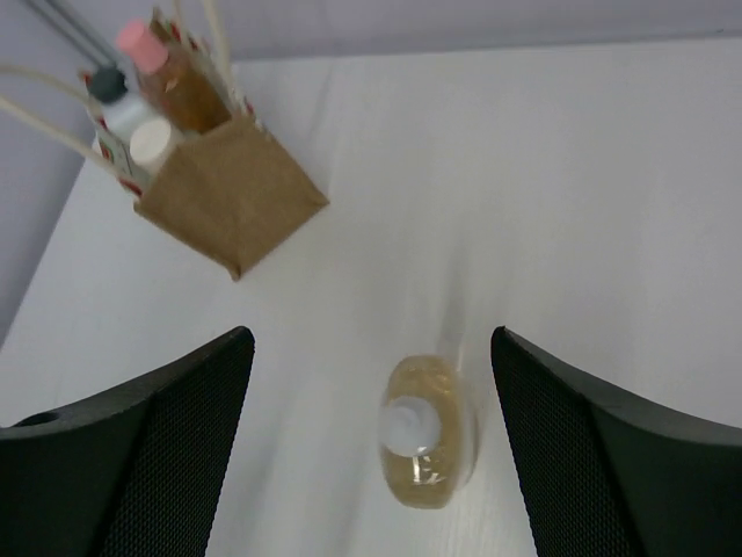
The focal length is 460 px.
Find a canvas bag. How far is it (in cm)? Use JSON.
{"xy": [227, 193], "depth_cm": 43.2}
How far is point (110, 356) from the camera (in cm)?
52.2
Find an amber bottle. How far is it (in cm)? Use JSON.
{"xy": [426, 433], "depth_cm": 22.7}
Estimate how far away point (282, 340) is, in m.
0.47
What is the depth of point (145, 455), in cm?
8.2
